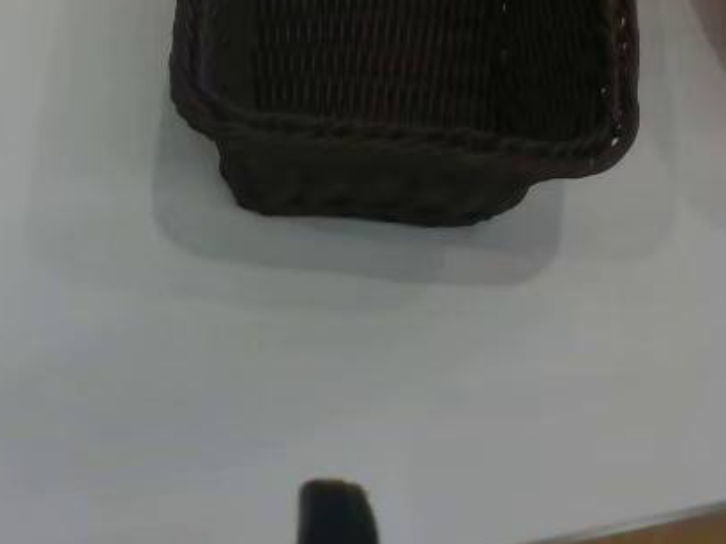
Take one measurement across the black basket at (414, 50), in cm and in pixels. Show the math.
Real size ≈ 20.3 cm
Opposite edges: (172, 50), (638, 50)
Apparent size = 638 - 172 = 466 px
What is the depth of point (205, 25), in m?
0.464
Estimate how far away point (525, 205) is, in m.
0.550
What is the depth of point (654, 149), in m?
0.567
